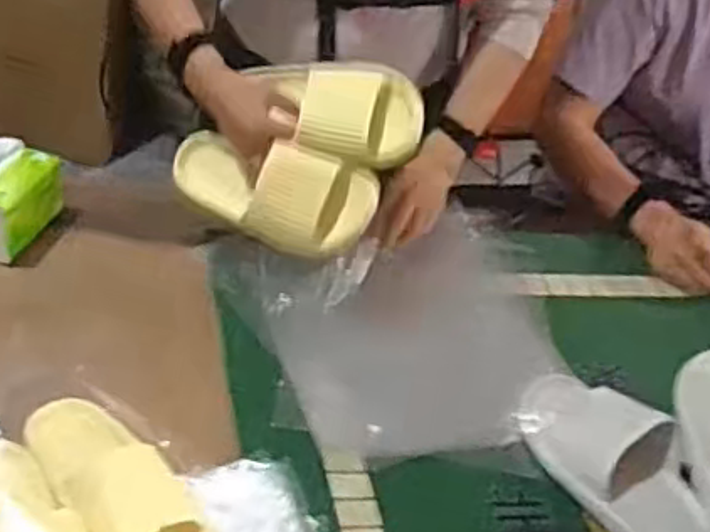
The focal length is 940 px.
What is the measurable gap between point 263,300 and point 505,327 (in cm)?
30.6

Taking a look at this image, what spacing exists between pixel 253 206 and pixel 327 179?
0.288ft

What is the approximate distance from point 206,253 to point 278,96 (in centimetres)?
24.5

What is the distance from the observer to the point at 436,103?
124.0 centimetres

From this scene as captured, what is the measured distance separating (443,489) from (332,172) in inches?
13.90

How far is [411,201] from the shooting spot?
1142 mm

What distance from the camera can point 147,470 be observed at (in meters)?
0.783

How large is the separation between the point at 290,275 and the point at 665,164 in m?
0.699

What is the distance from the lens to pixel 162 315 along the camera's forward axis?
1.072 meters

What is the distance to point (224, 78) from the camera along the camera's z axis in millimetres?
1036

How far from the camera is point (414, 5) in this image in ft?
3.885

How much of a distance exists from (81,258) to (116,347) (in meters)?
0.160

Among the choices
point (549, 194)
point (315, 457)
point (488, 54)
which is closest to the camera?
point (315, 457)

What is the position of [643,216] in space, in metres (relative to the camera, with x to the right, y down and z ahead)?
(0.387, -0.067, 1.329)

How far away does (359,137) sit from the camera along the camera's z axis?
3.365ft

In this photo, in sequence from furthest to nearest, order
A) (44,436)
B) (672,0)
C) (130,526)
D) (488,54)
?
(672,0)
(488,54)
(44,436)
(130,526)

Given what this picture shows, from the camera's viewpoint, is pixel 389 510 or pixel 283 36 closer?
pixel 389 510

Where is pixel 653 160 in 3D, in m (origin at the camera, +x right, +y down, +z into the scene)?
(0.449, -0.160, 1.493)

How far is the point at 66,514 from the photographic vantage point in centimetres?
72.8

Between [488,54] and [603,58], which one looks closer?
[488,54]

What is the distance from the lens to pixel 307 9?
1.196 m

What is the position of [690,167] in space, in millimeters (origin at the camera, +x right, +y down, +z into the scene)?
(503, -149, 1492)
